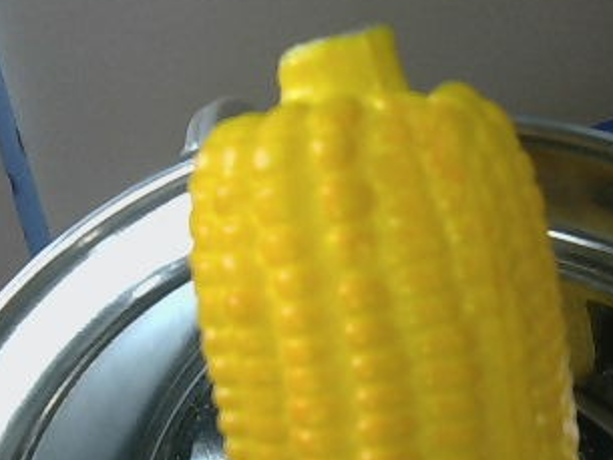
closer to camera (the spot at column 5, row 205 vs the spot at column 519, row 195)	spot at column 519, row 195
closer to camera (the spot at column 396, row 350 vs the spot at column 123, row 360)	spot at column 396, row 350
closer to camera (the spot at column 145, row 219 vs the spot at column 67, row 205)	spot at column 145, row 219
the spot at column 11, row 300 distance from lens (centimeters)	18.9
